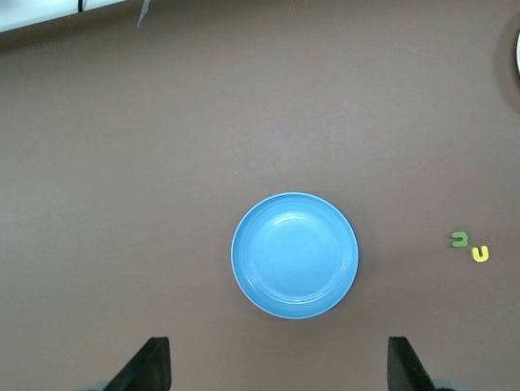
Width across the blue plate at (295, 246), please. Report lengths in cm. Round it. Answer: 20 cm.
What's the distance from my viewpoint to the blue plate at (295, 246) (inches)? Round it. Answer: 23 in.
